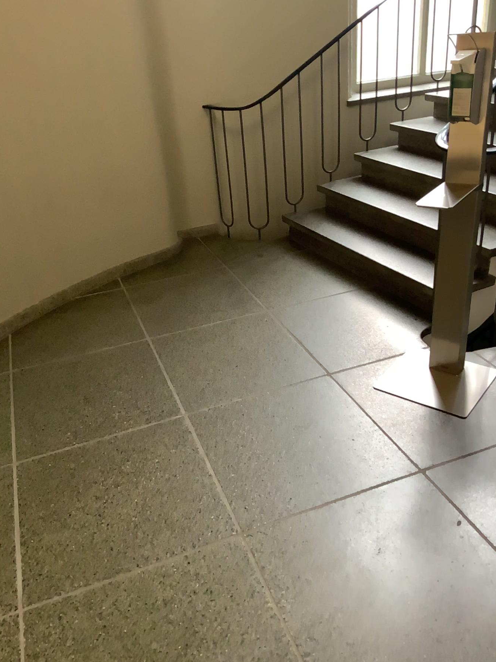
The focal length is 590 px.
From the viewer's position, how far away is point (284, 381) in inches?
104

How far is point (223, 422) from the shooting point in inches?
95.1

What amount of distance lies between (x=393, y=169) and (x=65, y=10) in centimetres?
224

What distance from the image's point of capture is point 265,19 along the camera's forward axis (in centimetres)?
396

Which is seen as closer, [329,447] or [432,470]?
[432,470]

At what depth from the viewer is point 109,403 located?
259 cm

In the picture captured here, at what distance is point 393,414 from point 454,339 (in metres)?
0.48

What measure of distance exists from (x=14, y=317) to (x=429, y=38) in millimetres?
3358

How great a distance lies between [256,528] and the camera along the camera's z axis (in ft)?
6.26

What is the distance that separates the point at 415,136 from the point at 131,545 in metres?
3.43

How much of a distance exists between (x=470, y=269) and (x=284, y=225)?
2.12 m

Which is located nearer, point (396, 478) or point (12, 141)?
point (396, 478)

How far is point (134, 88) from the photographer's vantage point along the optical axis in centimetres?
354

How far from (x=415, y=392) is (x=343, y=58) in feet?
9.67

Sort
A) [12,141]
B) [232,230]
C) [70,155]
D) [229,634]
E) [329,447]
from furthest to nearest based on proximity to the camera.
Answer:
[232,230]
[70,155]
[12,141]
[329,447]
[229,634]

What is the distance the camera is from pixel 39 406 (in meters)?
2.60

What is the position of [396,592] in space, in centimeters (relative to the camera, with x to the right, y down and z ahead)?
(41, 73, 167)

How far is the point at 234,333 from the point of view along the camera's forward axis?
3063mm

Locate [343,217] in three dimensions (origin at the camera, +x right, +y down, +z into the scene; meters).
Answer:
(0.68, -0.81, 4.19)

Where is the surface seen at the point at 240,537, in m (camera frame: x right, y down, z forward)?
(-0.02, 0.65, 1.88)

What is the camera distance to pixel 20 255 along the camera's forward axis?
3219 mm

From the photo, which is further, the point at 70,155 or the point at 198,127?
the point at 198,127

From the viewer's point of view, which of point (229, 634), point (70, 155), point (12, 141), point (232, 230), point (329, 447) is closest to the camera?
point (229, 634)
